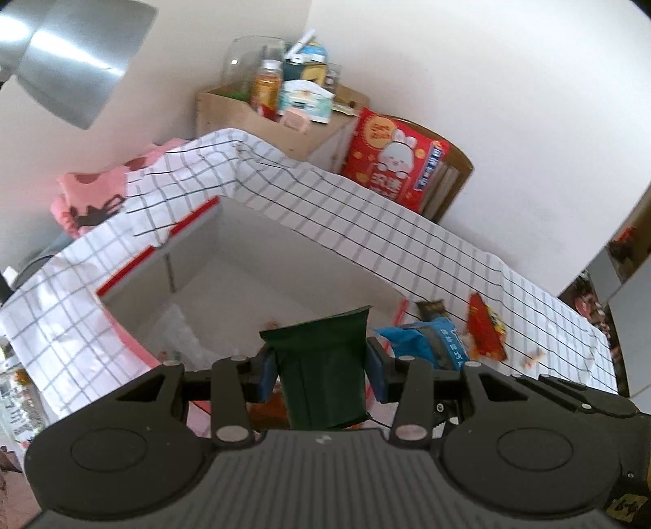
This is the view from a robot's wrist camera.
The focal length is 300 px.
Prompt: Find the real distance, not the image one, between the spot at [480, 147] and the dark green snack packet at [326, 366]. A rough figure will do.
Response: 119 cm

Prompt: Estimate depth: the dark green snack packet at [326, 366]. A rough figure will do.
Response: 13 cm

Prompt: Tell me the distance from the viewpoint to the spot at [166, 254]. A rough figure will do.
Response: 32 cm

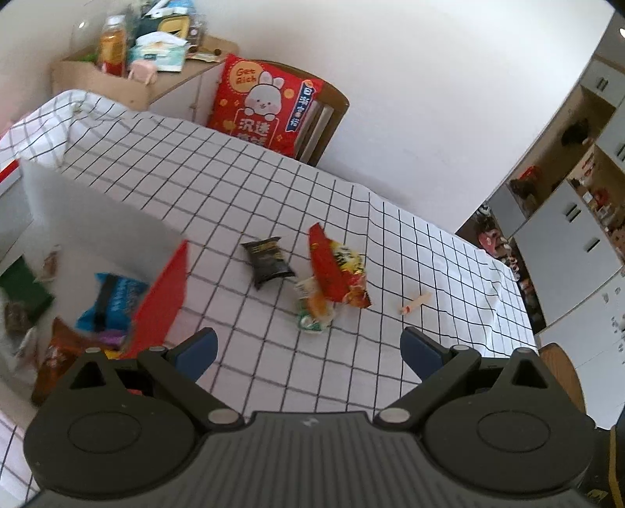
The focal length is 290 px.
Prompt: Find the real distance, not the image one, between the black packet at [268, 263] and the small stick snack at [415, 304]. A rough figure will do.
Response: 24 cm

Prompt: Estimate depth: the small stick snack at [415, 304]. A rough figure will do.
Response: 44 cm

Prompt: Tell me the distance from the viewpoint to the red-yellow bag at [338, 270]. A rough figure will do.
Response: 34 cm

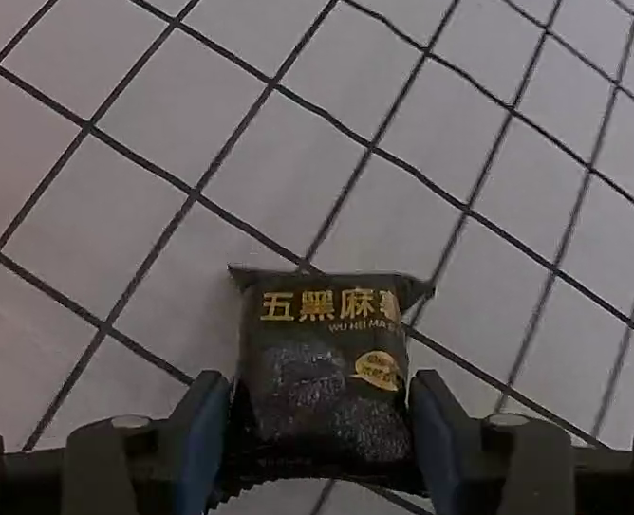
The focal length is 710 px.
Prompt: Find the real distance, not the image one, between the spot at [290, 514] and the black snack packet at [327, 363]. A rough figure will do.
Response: 7 cm

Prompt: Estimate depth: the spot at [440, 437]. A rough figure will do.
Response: 11 cm

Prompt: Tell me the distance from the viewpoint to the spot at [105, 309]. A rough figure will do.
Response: 19 cm

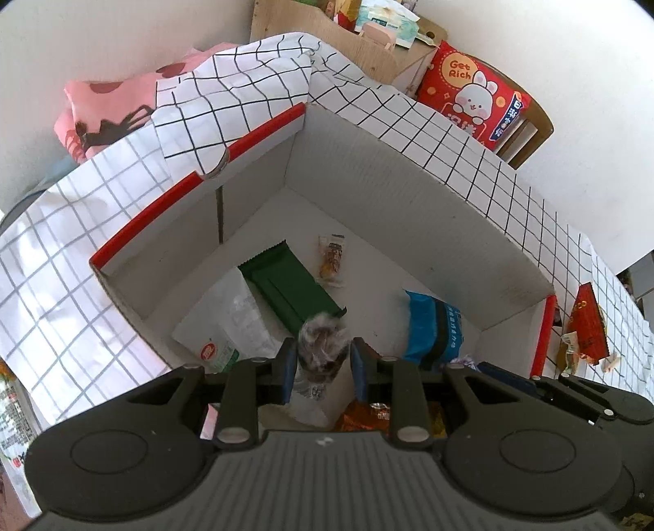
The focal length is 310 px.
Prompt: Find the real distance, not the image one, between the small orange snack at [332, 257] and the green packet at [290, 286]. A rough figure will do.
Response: 5 cm

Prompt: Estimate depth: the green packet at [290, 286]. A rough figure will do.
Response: 26 cm

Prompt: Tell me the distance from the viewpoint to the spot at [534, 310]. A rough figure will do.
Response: 22 cm

